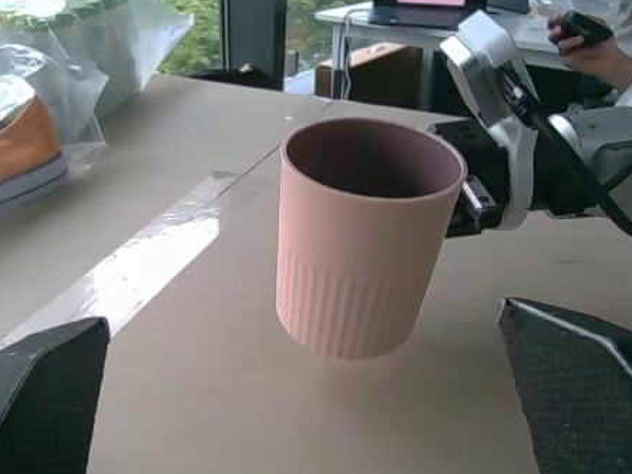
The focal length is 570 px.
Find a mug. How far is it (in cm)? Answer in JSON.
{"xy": [346, 235], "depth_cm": 24.2}
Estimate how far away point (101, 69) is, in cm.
59.6
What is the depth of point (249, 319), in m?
0.35
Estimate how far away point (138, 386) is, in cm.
30.0
